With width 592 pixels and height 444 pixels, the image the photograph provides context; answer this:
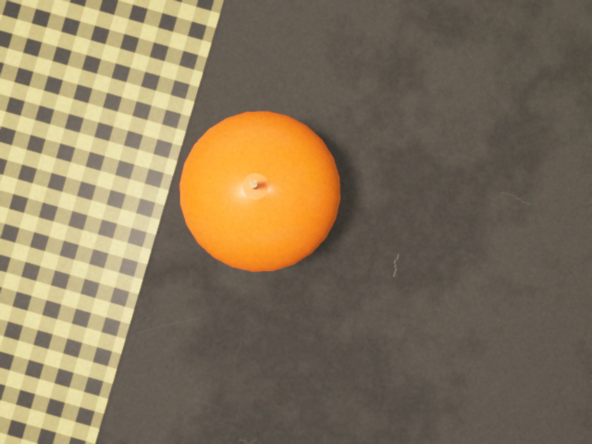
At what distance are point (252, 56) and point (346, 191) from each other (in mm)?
73

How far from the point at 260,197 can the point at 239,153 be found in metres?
0.017

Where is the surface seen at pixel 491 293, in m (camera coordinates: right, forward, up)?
(0.086, 0.257, -0.032)

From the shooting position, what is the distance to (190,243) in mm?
258

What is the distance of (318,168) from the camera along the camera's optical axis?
0.686 ft

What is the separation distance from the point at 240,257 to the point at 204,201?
0.024 meters

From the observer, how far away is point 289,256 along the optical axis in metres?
0.214

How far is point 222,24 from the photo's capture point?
25.9 cm

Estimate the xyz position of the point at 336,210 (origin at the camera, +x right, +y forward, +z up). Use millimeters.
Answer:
(15, 222, 4)

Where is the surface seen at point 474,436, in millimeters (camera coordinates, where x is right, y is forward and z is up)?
(78, 256, -94)

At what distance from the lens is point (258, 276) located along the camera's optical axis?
0.845 feet

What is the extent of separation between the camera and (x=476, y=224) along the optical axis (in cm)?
25.8

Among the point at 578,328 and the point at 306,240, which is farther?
the point at 578,328

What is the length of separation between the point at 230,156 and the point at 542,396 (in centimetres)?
17.3

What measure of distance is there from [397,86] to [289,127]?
7.2 cm

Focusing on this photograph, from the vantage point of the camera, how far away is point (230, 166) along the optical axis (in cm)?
20.2

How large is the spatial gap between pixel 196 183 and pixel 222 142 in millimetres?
17

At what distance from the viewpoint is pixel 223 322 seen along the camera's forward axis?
0.844 feet

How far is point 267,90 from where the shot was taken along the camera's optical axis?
25.9 cm
